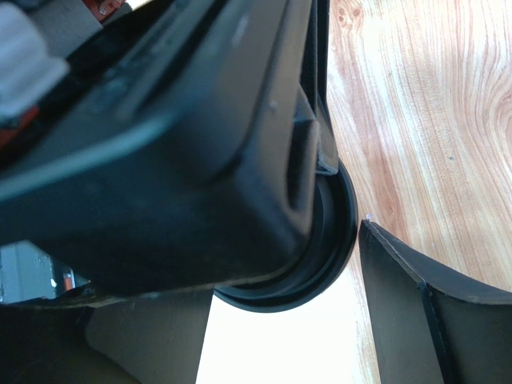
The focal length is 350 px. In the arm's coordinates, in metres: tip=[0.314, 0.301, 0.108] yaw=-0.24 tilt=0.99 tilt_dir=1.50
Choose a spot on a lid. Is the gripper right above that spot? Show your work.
Lid: at (318, 256)
Where the gripper would land: (325, 227)
Offset right in the image ≈ 0.014 m (measured parallel to the ground, though from here the point appears left of the landing spot)
Offset up in the image ≈ -0.011 m
Image right, in the arm's axes = (cos(yaw), sin(yaw)) = (cos(-0.24), sin(-0.24)) = (0.971, -0.238)
Image up, in the arm's axes = (-sin(yaw), cos(yaw)) = (0.238, 0.971)
Move = offset right · image right + offset up · image up = 0.014 · (0.971, -0.238) + (-0.011) · (0.238, 0.971) = (0.011, -0.014) m
Goal = tip + move = (0.314, 0.301) + (0.011, -0.014) = (0.325, 0.287) m
Length of the move = √(0.011² + (-0.014)²) = 0.018 m
Lined up (within 0.02 m)? 0.018 < 0.02, so yes
